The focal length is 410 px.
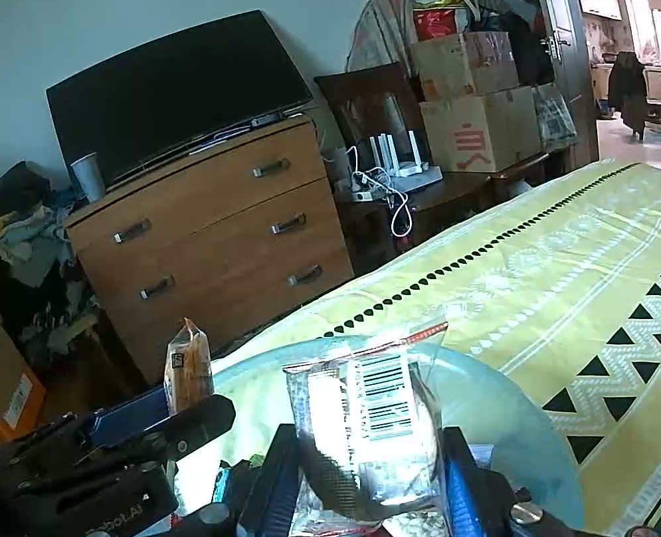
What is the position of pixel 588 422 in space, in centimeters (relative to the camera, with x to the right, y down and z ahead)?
(27.0, 15.4, 34.2)

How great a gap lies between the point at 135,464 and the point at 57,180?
1.385m

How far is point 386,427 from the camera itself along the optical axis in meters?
0.102

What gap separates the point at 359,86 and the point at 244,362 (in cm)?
149.2

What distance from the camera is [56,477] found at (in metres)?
0.110

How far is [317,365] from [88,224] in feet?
3.545

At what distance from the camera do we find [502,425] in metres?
0.265

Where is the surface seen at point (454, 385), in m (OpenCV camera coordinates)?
(0.104, 0.096, 0.319)

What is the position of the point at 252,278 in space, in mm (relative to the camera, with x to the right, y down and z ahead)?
(-234, 26, 1217)

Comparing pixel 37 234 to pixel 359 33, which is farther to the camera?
pixel 359 33

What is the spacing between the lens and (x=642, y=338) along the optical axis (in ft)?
1.351

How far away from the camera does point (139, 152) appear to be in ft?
3.730

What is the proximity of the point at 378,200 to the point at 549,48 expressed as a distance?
136.8cm

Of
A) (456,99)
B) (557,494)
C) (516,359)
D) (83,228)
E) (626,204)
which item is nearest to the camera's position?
(557,494)

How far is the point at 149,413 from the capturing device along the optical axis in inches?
7.82

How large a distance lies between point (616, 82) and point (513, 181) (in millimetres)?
3051

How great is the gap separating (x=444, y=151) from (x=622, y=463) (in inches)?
59.60

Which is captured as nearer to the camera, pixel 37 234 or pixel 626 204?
pixel 626 204

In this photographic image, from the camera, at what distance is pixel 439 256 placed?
0.724 metres

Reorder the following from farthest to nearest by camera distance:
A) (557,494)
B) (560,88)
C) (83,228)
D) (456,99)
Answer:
(560,88) > (456,99) > (83,228) > (557,494)

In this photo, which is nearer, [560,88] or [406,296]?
[406,296]

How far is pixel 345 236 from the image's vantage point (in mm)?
1362

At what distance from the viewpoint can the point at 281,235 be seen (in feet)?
4.043
